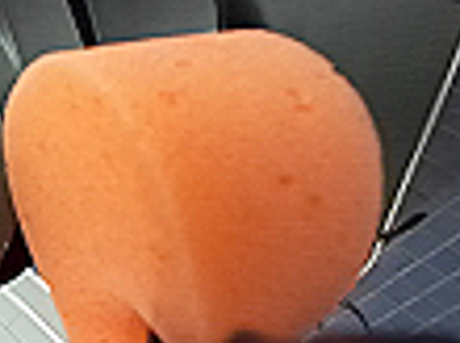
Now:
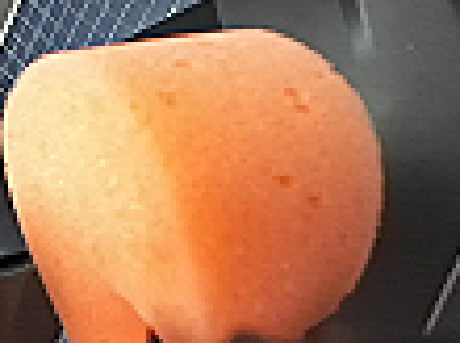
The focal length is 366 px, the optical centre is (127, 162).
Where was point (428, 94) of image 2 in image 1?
out of view
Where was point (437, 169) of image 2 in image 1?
out of view
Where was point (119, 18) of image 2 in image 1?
out of view
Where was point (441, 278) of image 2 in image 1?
[425, 106]
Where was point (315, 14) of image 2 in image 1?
out of view
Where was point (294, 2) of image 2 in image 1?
out of view
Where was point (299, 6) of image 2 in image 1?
out of view
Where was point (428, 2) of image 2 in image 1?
out of view
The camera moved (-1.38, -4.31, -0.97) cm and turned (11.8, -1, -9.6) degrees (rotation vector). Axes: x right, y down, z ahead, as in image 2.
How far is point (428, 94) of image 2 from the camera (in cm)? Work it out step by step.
In image 1: out of view, so can't triangulate
Depth ≈ 33.9 cm
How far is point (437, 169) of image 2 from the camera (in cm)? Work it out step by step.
In image 1: out of view, so can't triangulate
Depth ≈ 32.9 cm
